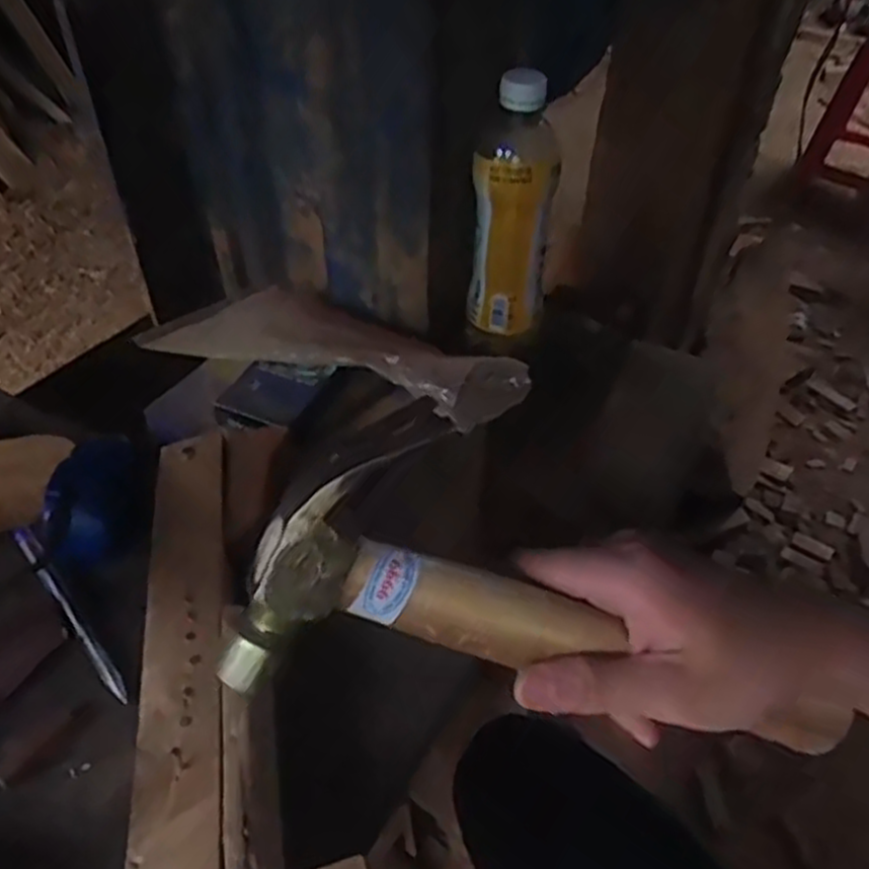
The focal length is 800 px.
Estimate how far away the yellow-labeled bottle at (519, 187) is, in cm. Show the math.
Opposite edges: (520, 67), (507, 338)
Actual span across the line of sight ~ 19.4 cm
Span in the image = sqrt((520 - 507)**2 + (338 - 67)**2) = 271 px
Distance from the camera = focal length * actual span / span in the image = 800 * 19.4 / 271 = 57.3 cm
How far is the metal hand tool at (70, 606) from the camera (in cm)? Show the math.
Opposite edges: (22, 528), (123, 704)
Actual span across the line of sight ~ 11.4 cm
Span in the image = sqrt((123 - 22)**2 + (704 - 528)**2) = 203 px
Distance from the camera = focal length * actual span / span in the image = 800 * 11.4 / 203 = 44.9 cm
